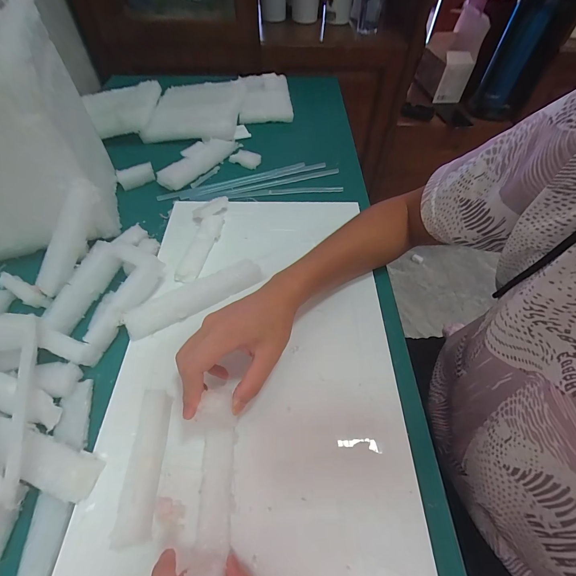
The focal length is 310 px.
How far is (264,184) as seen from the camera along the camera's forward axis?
54.8cm

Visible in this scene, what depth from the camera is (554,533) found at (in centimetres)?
22.9

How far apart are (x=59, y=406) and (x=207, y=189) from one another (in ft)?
1.24

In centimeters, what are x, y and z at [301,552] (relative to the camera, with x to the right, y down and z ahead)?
(1.1, 21.4, 24.9)

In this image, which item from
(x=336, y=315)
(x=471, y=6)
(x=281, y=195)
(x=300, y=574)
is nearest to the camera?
(x=300, y=574)

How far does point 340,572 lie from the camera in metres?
0.24

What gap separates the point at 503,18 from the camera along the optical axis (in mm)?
877

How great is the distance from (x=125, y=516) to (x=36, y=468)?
91 millimetres

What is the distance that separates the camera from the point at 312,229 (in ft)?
1.55

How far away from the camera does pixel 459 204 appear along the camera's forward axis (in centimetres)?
31.7

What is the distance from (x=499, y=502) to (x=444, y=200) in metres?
0.29

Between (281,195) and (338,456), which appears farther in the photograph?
(281,195)

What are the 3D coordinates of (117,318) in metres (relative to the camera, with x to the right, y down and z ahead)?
(-0.195, 0.035, 0.353)

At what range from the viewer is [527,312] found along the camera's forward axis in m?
0.23

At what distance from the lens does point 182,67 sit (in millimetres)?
823

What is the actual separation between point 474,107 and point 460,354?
1.08 metres

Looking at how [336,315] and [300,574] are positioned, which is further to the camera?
[336,315]

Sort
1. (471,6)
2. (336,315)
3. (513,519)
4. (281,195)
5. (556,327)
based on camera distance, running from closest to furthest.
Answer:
(556,327) → (513,519) → (336,315) → (281,195) → (471,6)

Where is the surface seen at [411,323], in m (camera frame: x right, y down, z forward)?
(0.515, 0.148, 1.284)

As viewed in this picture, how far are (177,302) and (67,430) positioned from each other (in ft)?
0.53

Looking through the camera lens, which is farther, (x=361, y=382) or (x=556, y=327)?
(x=361, y=382)

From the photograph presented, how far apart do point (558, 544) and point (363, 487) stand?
0.460ft

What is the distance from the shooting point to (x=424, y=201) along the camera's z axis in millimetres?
359
